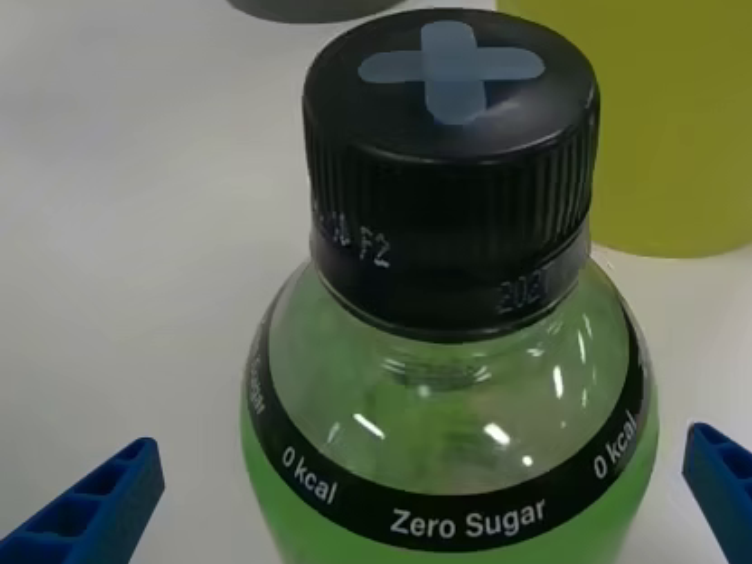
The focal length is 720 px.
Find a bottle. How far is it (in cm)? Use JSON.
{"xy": [451, 427], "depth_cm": 8.1}
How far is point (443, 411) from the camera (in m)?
0.081
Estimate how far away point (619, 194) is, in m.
0.314
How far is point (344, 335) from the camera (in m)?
0.083
